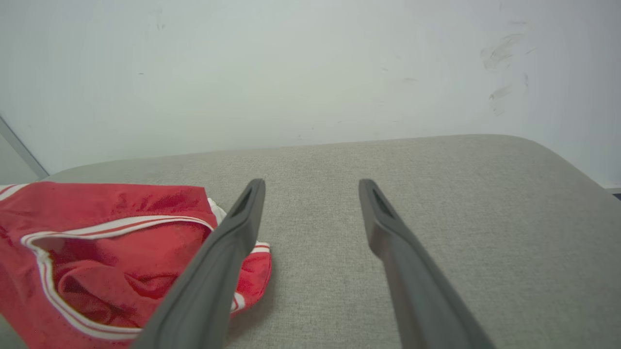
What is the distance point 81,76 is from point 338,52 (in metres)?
0.683

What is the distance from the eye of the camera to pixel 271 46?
0.524 m

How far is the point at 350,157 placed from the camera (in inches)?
15.92

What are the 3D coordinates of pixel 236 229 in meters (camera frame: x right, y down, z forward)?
(-0.025, 0.019, 0.081)

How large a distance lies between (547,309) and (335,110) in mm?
505

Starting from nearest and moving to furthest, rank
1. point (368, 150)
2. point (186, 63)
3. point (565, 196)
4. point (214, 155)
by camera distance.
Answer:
point (565, 196), point (368, 150), point (214, 155), point (186, 63)

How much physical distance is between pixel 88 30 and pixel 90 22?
0.023 m

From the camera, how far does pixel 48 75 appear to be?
61.2cm

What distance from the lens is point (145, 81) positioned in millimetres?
596

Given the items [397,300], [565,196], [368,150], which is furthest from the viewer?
[368,150]

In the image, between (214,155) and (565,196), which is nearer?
(565,196)

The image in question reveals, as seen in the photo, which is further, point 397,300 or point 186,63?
point 186,63

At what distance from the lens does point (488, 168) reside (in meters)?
0.337

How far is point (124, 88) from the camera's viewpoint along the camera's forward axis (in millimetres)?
612

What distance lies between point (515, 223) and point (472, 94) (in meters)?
0.394

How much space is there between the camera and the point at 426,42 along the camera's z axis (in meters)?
0.491

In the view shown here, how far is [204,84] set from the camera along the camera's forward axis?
586 millimetres

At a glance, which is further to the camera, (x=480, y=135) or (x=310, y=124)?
(x=310, y=124)

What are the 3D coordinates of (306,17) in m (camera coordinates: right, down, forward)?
(-0.006, -0.323, 0.488)

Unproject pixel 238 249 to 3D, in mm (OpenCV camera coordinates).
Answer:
(-24, 26, 78)

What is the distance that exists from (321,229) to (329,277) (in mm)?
59

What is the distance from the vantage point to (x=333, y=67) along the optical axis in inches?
21.09

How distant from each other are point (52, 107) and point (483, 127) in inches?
47.62
